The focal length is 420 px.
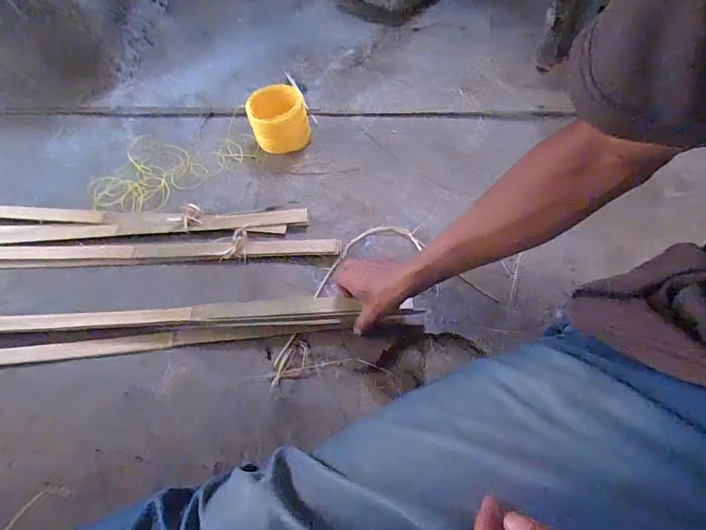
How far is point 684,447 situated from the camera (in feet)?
0.930

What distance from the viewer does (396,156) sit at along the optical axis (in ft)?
2.382

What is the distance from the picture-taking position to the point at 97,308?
1.995 ft

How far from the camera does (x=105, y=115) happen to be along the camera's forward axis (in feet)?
2.724

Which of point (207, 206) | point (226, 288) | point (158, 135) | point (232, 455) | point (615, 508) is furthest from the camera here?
point (158, 135)

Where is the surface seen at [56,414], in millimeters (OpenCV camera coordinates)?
(-381, 191, 545)

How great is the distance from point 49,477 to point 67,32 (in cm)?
75.3

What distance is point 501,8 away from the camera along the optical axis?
2.910ft

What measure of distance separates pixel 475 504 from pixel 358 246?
0.392 metres

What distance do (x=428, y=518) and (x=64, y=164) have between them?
2.774 ft

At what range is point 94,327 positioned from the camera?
59.0 cm

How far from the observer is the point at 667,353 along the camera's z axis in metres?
0.304

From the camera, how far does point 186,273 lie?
0.626m

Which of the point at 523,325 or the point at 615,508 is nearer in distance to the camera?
the point at 615,508

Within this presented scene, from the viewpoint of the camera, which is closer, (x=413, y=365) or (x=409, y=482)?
(x=409, y=482)

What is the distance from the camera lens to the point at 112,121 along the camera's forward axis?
825 mm

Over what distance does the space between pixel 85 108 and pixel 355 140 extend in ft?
1.769

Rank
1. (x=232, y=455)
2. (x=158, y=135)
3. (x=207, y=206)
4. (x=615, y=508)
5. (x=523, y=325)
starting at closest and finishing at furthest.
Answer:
(x=615, y=508), (x=232, y=455), (x=523, y=325), (x=207, y=206), (x=158, y=135)

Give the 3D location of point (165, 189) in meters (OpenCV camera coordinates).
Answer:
(-0.318, -0.128, 0.718)

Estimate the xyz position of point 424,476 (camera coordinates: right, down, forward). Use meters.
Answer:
(0.054, 0.162, 0.324)

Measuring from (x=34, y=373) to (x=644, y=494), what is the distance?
688 millimetres

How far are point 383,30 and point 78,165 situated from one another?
67.0 cm
